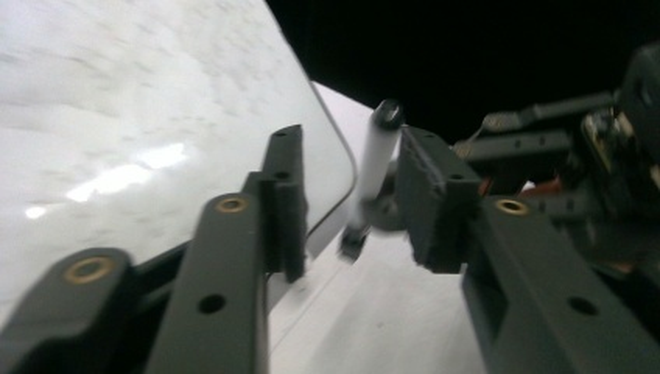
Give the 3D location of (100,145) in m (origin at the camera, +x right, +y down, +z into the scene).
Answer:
(-0.112, -0.020, 0.165)

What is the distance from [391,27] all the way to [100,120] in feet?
2.370

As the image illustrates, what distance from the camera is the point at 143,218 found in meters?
0.170

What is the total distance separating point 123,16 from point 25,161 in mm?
99

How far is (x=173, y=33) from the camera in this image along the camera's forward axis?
0.210m

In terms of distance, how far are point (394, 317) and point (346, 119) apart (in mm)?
288

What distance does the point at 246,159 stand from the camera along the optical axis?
0.738 feet

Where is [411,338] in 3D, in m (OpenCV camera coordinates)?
(0.058, 0.107, 0.235)

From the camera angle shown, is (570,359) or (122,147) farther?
(122,147)

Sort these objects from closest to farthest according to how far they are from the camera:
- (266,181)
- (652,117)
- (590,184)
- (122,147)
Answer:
(266,181) → (652,117) → (590,184) → (122,147)

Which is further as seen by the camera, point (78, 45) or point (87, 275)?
point (78, 45)

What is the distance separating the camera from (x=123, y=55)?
7.27 inches

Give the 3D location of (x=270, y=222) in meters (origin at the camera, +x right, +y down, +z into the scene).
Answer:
(-0.015, 0.009, 0.086)

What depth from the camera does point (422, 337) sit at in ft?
0.778

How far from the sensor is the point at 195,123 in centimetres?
20.5

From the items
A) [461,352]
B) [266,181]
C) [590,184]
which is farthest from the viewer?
[461,352]

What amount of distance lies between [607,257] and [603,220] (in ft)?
0.051

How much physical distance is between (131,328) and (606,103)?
8.12 inches

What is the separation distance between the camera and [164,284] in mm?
73

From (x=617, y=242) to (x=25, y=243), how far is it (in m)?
0.240

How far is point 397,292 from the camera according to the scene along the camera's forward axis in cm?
26.2

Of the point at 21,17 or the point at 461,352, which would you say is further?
the point at 461,352

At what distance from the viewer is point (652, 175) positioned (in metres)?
0.130
